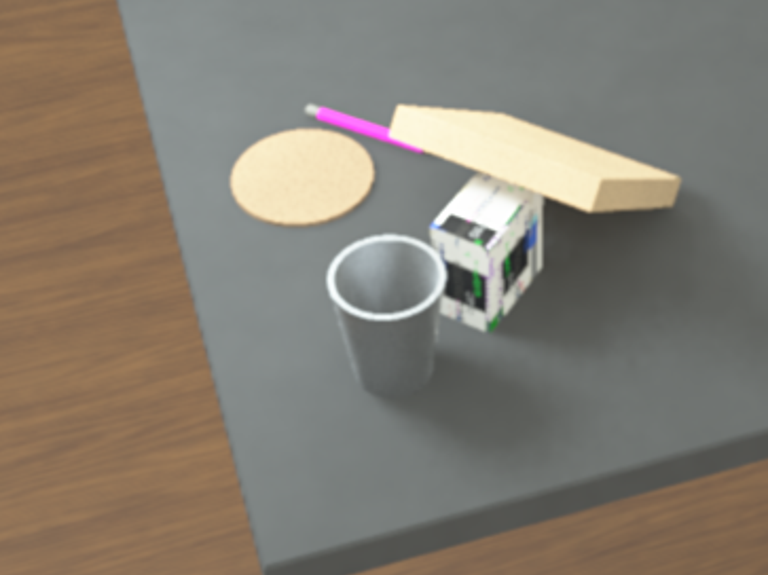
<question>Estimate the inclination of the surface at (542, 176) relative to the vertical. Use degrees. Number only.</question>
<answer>38</answer>
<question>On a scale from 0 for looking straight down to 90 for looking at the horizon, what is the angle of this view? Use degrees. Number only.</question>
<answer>45</answer>
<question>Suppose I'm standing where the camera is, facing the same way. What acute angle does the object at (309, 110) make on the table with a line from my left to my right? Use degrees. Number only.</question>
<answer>30</answer>
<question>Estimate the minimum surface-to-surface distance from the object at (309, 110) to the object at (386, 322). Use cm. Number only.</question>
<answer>17.3</answer>
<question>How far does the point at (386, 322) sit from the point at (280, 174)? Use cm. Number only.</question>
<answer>23.9</answer>
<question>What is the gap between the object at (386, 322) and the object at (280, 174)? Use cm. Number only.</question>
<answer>11.5</answer>
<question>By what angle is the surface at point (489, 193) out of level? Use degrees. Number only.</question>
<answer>0</answer>
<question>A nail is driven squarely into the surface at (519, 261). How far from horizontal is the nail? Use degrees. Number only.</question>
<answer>0</answer>
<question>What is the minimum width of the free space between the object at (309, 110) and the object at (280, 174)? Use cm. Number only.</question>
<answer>1.0</answer>
